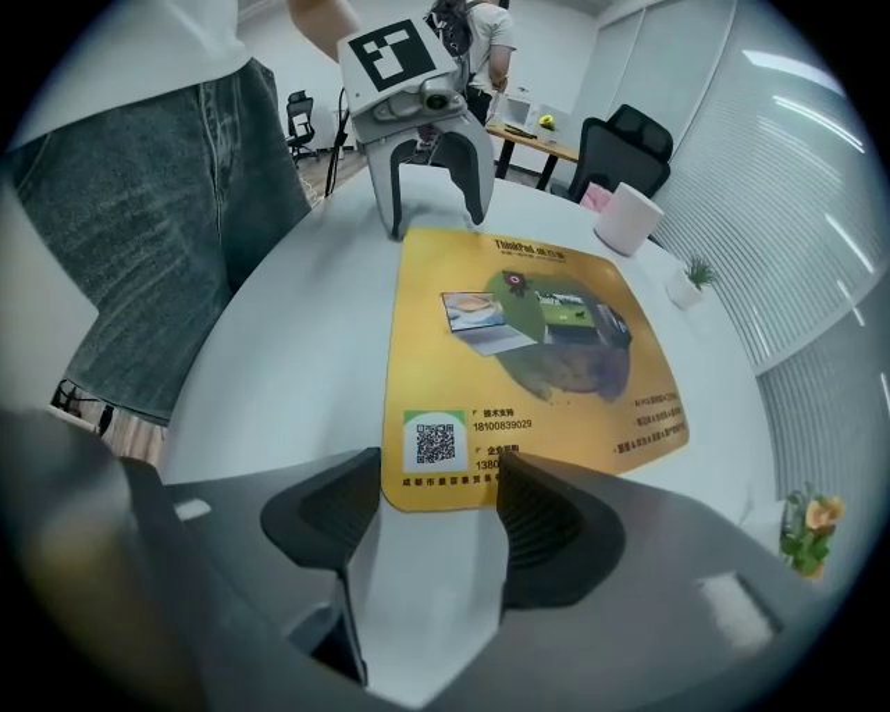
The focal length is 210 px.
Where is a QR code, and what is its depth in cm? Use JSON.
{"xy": [434, 438], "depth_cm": 11.5}
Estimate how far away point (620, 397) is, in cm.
13.9
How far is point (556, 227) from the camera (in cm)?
25.8
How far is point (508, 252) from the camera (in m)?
0.206
